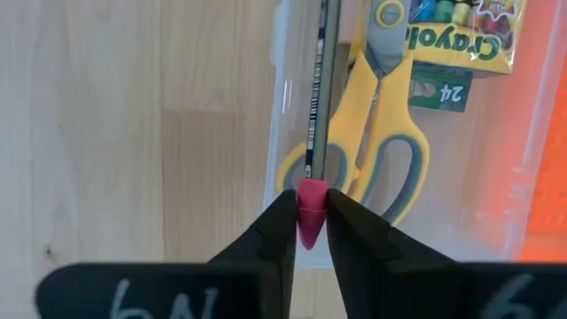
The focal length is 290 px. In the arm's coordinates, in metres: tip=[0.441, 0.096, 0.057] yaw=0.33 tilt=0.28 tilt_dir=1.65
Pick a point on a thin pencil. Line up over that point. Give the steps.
Thin pencil: pixel (322, 89)
Where the gripper would land: (309, 209)
Gap right in the picture ≈ 0.002 m
Gap up in the picture ≈ 0.044 m
Picture right, in the arm's axes = (cos(yaw), sin(yaw)) = (cos(0.33), sin(0.33)) = (0.946, 0.324)
Picture up, in the arm's axes = (-sin(yaw), cos(yaw)) = (-0.324, 0.946)
Move = gap right × picture right + gap up × picture up = 0.002 × (0.946, 0.324) + 0.044 × (-0.324, 0.946) = (-0.012, 0.042) m
New position = tip + move = (0.441, 0.096) + (-0.012, 0.042) = (0.429, 0.138) m
Length of the move = √((-0.012)² + 0.042²) = 0.044 m
Lined up to begin with (within 0.02 m)? 0.044 ≥ 0.02, so no
